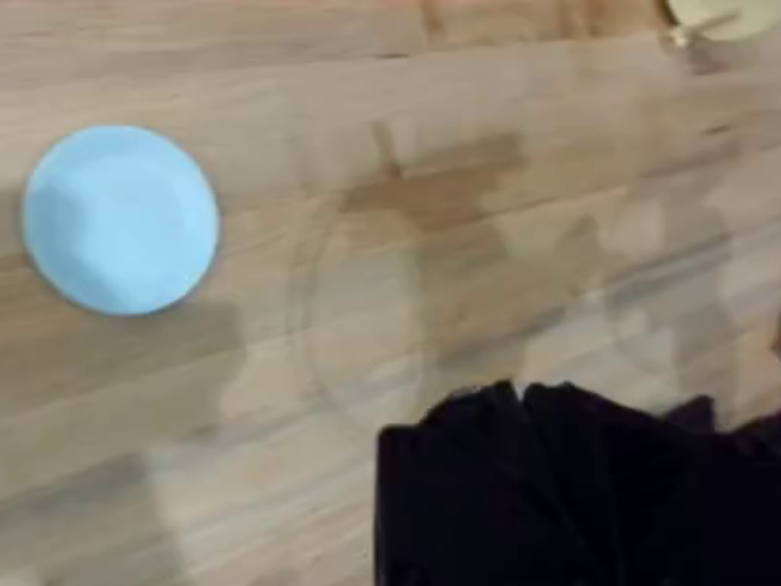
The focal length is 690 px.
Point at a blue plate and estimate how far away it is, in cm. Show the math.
Position in the image: (121, 214)
Endpoints: (23, 221), (218, 221)
Size in the image = 218 - 23 = 195 px
Physical size ≈ 11.5 cm
Depth = focal length × physical size / size in the image = 690 × 11.5 / 195 = 40.7 cm
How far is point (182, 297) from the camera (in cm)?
45.4
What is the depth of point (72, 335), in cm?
42.2
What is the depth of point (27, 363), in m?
0.41
